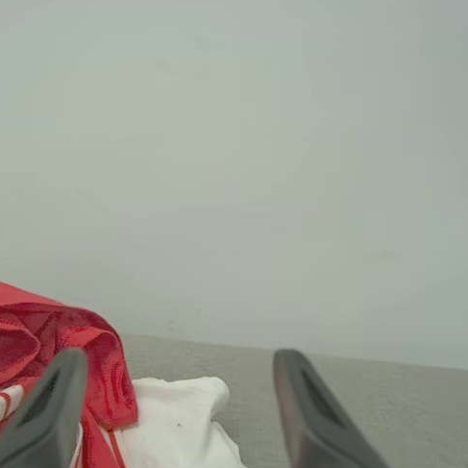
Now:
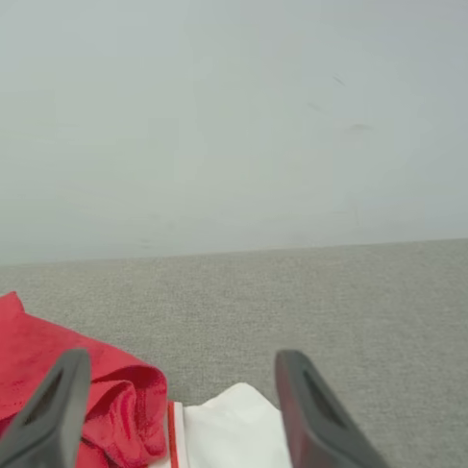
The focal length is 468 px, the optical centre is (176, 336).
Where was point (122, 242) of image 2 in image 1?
[148, 321]
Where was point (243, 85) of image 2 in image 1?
[291, 199]
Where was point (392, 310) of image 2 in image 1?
[431, 432]
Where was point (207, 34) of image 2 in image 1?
[266, 150]
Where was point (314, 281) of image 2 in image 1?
[351, 391]
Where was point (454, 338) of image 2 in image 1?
out of view
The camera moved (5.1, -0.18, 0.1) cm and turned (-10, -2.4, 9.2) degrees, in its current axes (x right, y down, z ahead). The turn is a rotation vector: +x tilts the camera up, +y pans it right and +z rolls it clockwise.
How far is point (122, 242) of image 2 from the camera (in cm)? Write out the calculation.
In image 1: (148, 321)
Lens distortion: small
Without the rotation = (148, 321) rotated by (10, 2.4, -9.2) degrees = (159, 242)
Disparity in x = 159 − 122 = 37 px
Pixels from centre = 159 − 176 = -17 px
Depth = (focal length × move right − pixels from centre × move ahead) / disparity = (468 × 5.1 − (-17) × 0.1) / 37 = (2386.8 − (-1.7)) / 37 = 2388.5 / 37 = 64.6 cm
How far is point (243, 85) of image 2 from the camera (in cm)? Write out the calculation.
In image 1: (291, 199)
Lens distortion: small
Without the rotation = (291, 199) rotated by (10, 2.4, -9.2) degrees = (289, 82)
Disparity in x = 289 − 243 = 46 px
Pixels from centre = 289 − 176 = 113 px
Depth = (focal length × move right − pixels from centre × move ahead) / disparity = (468 × 5.1 − 113 × 0.1) / 46 = (2386.8 − 11.3) / 46 = 2375.5 / 46 = 51.6 cm
